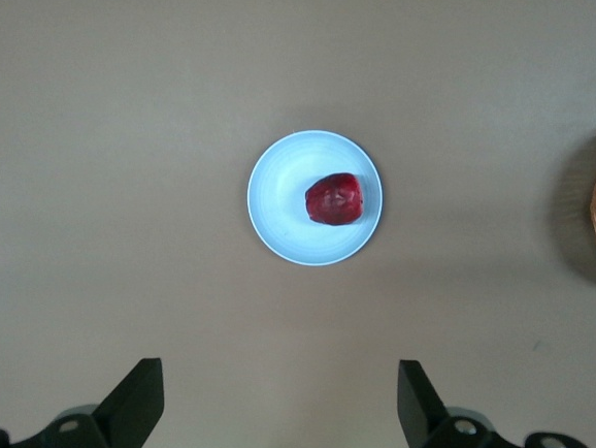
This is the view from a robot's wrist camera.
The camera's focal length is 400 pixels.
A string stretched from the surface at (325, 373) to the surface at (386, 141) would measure 384 mm.
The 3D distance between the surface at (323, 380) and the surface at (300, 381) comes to 38 mm.
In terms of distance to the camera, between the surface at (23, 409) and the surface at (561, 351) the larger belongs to the surface at (23, 409).
